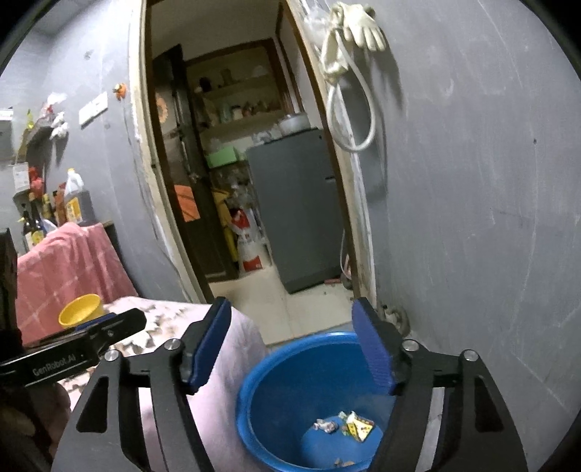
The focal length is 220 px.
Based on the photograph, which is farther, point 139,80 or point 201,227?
point 201,227

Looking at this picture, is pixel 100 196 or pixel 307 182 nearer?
pixel 100 196

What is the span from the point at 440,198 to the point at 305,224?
748 mm

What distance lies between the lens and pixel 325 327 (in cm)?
95.0

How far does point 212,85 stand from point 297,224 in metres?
1.592

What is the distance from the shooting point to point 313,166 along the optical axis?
1.085 meters

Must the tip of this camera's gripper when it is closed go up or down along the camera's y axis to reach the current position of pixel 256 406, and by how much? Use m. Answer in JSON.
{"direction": "down", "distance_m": 0.218}

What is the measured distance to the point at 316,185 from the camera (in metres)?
1.113

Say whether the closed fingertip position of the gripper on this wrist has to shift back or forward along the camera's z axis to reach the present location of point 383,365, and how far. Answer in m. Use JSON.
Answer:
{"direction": "back", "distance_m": 0.059}

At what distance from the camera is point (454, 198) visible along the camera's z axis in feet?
1.388

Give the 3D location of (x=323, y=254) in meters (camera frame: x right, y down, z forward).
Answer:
(0.196, 0.067, 1.221)

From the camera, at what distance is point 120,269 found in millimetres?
639

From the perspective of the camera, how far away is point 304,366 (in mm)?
367

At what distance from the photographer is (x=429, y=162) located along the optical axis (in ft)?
1.555

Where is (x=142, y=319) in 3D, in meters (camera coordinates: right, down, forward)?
(-0.115, 0.061, 0.142)

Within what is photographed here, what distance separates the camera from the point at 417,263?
0.659 metres

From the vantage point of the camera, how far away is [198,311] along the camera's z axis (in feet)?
1.294

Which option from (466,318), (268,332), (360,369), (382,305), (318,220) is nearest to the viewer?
(360,369)

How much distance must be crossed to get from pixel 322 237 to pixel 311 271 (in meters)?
0.205

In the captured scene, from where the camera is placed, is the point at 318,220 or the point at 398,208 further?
the point at 318,220

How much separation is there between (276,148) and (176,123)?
885 mm

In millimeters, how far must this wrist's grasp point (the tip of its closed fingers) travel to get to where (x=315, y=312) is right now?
1007

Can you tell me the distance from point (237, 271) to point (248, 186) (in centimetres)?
65.7

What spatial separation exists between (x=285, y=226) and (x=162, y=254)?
24.56 inches

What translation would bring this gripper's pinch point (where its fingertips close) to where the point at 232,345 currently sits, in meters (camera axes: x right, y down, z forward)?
(-0.092, 0.132, 0.202)

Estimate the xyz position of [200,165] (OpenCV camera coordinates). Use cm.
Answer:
(-62.2, -54.7, 143.6)

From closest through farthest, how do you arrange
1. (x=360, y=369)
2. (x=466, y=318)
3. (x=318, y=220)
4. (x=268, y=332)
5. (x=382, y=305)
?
(x=360, y=369), (x=466, y=318), (x=382, y=305), (x=268, y=332), (x=318, y=220)
